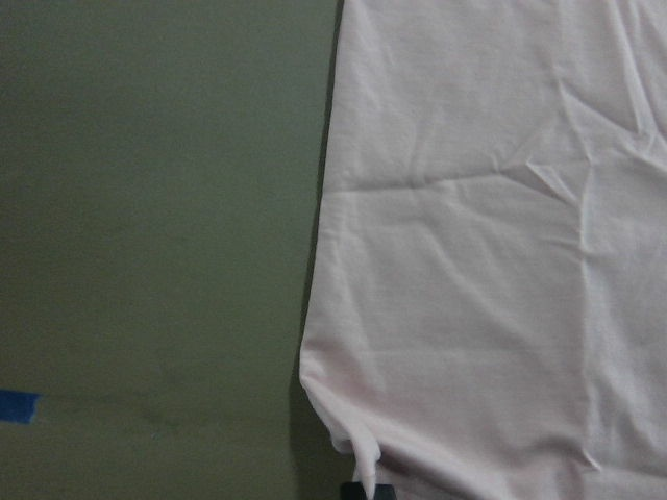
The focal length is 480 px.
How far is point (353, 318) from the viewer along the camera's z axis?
0.182 meters

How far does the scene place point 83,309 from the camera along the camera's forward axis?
0.173 meters

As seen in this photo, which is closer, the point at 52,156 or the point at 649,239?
the point at 52,156

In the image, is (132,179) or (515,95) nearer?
(132,179)

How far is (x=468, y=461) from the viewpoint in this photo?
180 mm

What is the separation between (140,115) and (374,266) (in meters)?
0.106

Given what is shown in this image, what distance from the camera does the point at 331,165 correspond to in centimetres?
18.9

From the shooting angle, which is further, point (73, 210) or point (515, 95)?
point (515, 95)

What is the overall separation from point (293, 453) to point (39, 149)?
145 millimetres

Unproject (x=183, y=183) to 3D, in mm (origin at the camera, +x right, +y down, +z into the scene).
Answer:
(-57, -26, 183)

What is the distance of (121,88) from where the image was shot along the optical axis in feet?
0.607

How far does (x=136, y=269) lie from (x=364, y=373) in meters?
0.092

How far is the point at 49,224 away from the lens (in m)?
0.175

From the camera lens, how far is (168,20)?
0.625 ft

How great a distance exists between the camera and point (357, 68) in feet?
0.646

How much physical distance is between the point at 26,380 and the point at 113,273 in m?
0.046

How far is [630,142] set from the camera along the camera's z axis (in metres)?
0.206

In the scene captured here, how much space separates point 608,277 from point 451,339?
7.1 centimetres

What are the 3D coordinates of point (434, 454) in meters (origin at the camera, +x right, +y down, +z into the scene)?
(0.036, 0.073, 0.176)

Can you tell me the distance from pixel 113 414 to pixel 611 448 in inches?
7.34

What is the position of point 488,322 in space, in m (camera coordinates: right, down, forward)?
(0.060, 0.027, 0.188)
